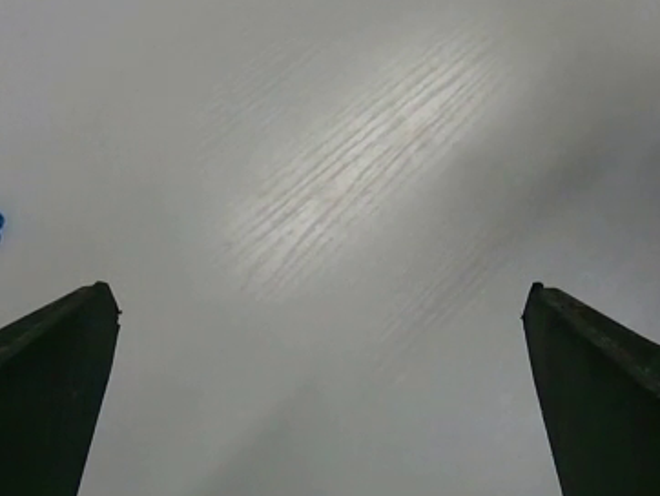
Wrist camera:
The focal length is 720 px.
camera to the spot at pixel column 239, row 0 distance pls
Around 359 mm.
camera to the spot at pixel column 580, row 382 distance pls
Around 116 mm.
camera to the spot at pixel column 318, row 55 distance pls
Around 363 mm.
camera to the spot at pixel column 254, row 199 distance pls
Around 350 mm.
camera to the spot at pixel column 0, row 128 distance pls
Around 333 mm.
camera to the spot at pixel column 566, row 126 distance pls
Around 384 mm.
